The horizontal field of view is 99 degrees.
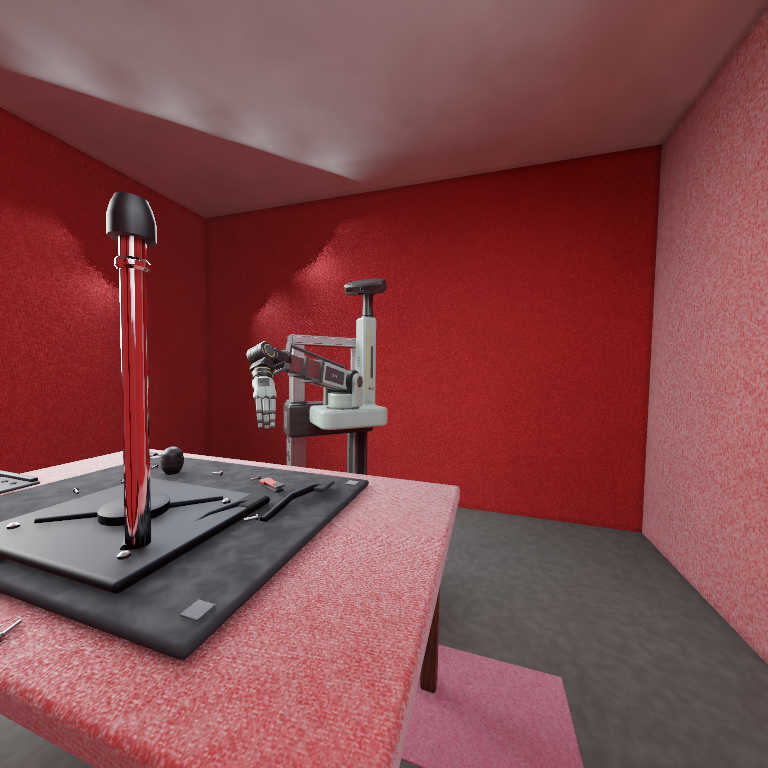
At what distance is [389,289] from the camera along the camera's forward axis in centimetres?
272.4

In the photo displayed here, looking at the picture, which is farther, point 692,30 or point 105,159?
point 105,159

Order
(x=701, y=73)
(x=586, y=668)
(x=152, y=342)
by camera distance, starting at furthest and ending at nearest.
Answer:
(x=152, y=342)
(x=701, y=73)
(x=586, y=668)

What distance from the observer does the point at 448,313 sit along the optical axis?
101.73 inches

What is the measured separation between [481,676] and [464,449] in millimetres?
1543

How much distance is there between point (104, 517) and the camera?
722 millimetres

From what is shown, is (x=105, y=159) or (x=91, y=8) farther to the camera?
(x=105, y=159)

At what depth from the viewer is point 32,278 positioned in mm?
2052

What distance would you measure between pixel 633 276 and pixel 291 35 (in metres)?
2.39

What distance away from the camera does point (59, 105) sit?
188.1 centimetres

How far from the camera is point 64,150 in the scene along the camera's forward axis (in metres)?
2.19

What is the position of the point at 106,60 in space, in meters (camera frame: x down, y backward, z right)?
(-1.593, -1.599, -1.366)

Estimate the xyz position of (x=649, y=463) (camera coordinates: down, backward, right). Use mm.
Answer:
(530, -2167, 1771)

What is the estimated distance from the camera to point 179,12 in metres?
1.38

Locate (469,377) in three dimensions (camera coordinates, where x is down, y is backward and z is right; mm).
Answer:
(-51, -2553, 672)

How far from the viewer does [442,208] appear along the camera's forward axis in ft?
8.42

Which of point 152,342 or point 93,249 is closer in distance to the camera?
point 93,249

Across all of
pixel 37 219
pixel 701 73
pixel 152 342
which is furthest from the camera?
pixel 152 342

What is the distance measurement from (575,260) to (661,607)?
2.08 m

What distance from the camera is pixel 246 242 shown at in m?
3.14

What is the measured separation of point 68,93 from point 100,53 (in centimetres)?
44.6

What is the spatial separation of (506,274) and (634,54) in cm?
119.6

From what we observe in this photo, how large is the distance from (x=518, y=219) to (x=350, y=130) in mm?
1314
